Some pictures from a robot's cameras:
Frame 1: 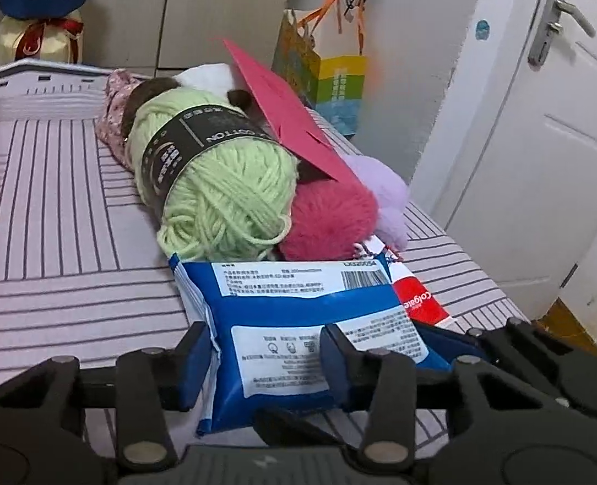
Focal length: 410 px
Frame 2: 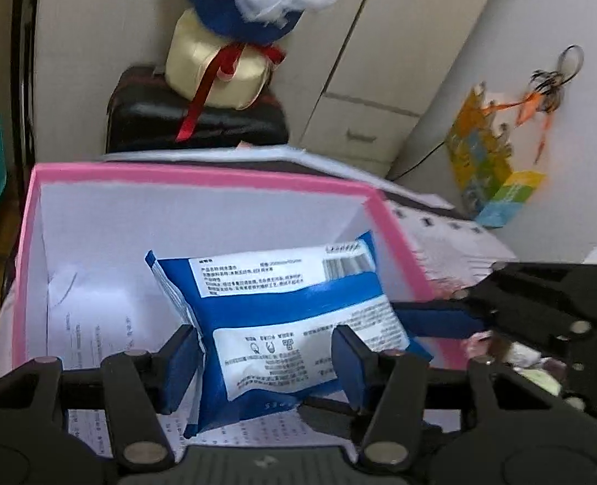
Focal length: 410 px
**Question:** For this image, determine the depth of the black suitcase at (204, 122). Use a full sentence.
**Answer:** In this image, the depth of the black suitcase at (204, 122) is roughly 708 millimetres.

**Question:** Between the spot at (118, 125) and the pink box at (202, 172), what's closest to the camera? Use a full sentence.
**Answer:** When the spot at (118, 125) and the pink box at (202, 172) are compared by distance to the camera, the closer is the pink box at (202, 172).

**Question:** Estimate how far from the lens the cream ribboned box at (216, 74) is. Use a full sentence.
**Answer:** The cream ribboned box at (216, 74) sits 654 millimetres from the camera.

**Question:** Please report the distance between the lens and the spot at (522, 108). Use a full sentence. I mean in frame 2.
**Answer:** The spot at (522, 108) is at a depth of 721 millimetres.

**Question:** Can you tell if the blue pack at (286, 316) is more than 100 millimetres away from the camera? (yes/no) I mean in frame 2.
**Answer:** Yes.

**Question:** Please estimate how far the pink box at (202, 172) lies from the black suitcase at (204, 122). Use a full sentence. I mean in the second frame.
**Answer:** distance from the pink box at (202, 172) to the black suitcase at (204, 122) is roughly 544 millimetres

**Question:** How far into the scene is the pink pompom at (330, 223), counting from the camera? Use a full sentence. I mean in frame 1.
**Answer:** From the lens, the pink pompom at (330, 223) is about 226 millimetres away.

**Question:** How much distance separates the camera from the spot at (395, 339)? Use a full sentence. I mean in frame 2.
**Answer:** The distance between the lens and the spot at (395, 339) is 181 millimetres.

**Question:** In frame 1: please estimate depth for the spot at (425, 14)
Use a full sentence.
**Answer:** From the lens, the spot at (425, 14) is about 636 millimetres away.

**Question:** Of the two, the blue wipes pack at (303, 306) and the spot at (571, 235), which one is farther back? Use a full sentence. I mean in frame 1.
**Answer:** Out of the blue wipes pack at (303, 306) and the spot at (571, 235), the one further from the camera is the spot at (571, 235).

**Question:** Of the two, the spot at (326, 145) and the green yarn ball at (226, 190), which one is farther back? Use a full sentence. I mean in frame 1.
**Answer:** For the spot at (326, 145) versus the green yarn ball at (226, 190), the deeper object is the spot at (326, 145).

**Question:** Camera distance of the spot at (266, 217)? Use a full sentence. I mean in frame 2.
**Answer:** The spot at (266, 217) is at a depth of 248 millimetres.

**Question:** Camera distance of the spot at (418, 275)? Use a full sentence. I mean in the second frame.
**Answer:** From the lens, the spot at (418, 275) is about 230 millimetres away.

